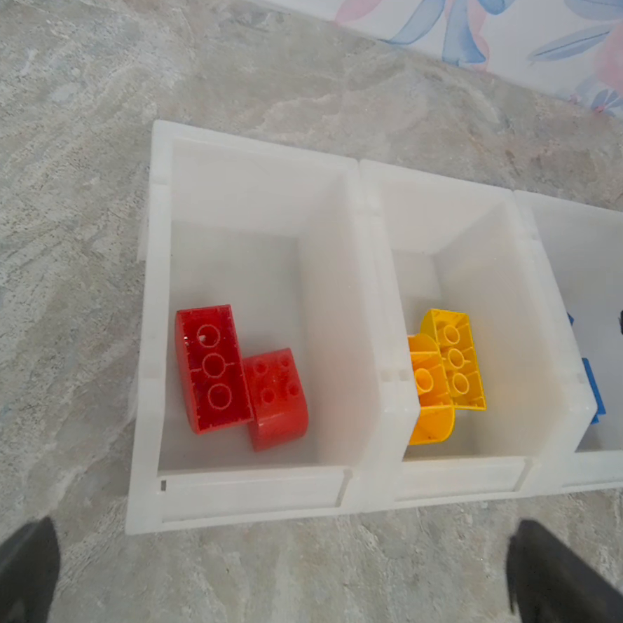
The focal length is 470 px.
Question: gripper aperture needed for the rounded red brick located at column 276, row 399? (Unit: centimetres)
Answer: 3.1 centimetres

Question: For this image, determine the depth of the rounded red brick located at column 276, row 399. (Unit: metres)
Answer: 0.266 metres

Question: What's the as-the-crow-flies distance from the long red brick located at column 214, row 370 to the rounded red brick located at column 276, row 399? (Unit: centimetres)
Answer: 3.8 centimetres

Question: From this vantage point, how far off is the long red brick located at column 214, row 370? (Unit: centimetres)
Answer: 26.7 centimetres

